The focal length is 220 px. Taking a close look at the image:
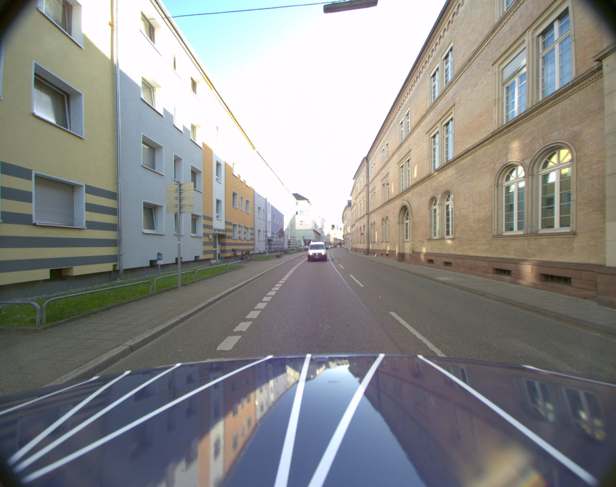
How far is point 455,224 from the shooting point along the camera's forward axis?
11.2 m

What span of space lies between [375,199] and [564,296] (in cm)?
2373

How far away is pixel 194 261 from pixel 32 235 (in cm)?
731

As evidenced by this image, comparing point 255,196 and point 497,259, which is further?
point 255,196

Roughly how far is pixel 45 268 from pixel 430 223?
17004mm

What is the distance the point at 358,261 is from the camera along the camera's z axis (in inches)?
809

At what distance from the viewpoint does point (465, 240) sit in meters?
10.5

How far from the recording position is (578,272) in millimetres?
5831

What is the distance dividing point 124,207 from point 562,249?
572 inches

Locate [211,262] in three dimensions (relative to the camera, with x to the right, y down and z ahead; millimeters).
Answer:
(-6988, 1209, 15517)

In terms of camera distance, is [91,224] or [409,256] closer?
[91,224]

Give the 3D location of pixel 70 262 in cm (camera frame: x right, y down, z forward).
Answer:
(-695, 49, 630)

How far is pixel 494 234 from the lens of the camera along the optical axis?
28.7 ft

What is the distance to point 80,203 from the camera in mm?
6612

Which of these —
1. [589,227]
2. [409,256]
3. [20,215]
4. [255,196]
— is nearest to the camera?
[20,215]

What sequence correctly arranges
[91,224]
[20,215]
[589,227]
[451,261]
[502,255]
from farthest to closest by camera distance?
[451,261], [502,255], [91,224], [589,227], [20,215]

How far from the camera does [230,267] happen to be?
13.7 m

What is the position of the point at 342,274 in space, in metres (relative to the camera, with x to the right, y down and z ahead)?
(1.77, 1.51, 11.39)

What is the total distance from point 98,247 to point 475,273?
14.7m

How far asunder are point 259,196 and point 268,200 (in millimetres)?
3677

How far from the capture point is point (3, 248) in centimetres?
492

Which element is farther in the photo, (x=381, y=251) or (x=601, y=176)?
(x=381, y=251)

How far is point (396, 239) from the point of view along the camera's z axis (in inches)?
793
